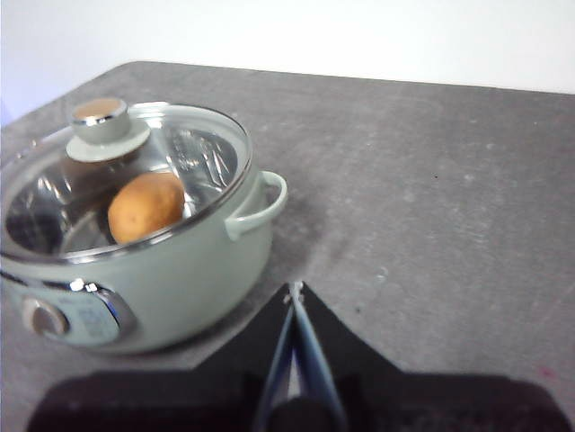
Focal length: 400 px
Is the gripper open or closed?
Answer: Closed
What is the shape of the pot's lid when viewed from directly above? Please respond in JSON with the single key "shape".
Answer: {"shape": "round"}
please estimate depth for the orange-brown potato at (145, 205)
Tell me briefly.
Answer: Its depth is about 15.0 in.
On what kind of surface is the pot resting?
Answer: A dark grey, flat surface
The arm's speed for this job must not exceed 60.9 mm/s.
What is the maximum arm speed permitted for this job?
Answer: The maximum permitted arm speed is 60.9 mm/s.
